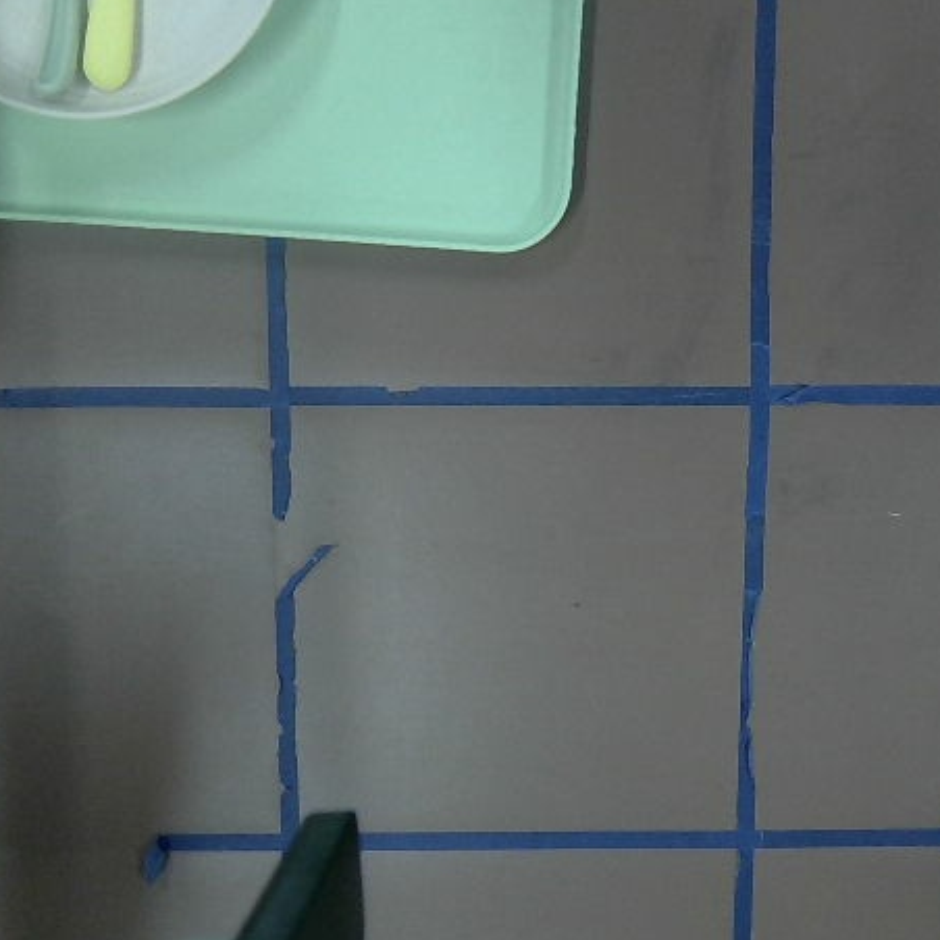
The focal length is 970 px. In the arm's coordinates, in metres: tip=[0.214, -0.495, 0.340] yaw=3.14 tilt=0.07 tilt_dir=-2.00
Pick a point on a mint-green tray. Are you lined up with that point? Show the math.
Mint-green tray: at (398, 113)
Where the gripper would land: (589, 565)
Offset right in the picture: about -0.087 m
Offset up in the picture: about 0.222 m
Picture right, in the arm's axes = (cos(yaw), sin(yaw)) = (cos(3.14), sin(3.14)) = (-1.000, 0.002)
Picture up, in the arm's axes = (-sin(yaw), cos(yaw)) = (-0.002, -1.000)
Move = offset right * picture right + offset up * picture up = -0.087 * (-1.000, 0.002) + 0.222 * (-0.002, -1.000) = (0.087, -0.222) m
Goal = tip + move = (0.214, -0.495) + (0.087, -0.222) = (0.301, -0.717) m
Distance to move = sqrt(0.087^2 + (-0.222)^2) = 0.238 m
Lined up (within 0.02 m)? 0.238 >= 0.02, so no
